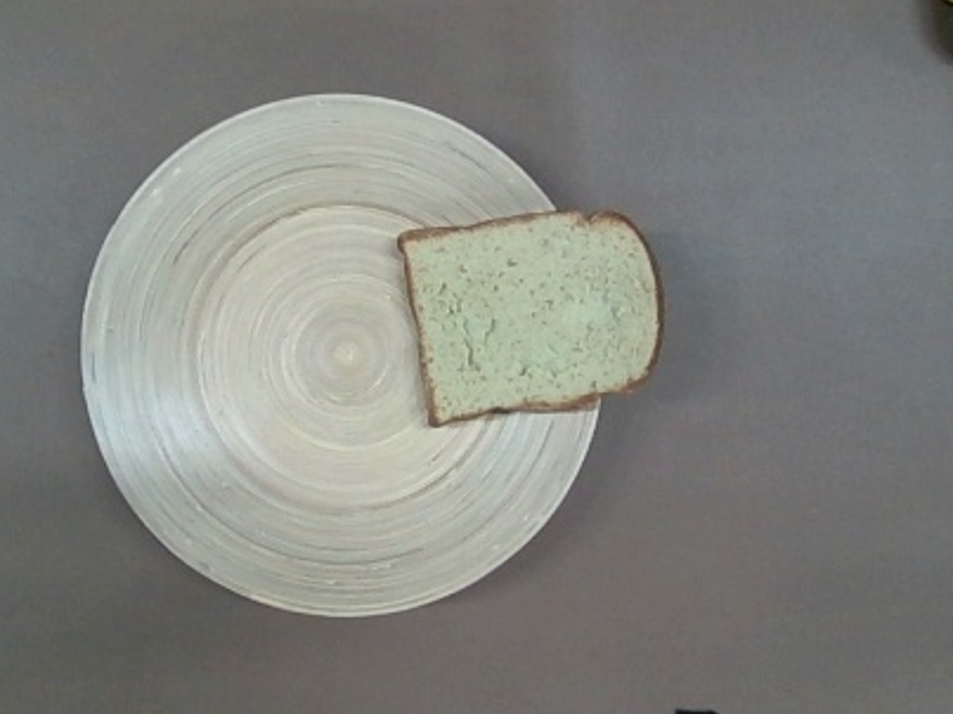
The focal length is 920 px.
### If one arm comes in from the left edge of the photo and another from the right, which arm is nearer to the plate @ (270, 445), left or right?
left

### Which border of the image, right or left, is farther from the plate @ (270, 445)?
right

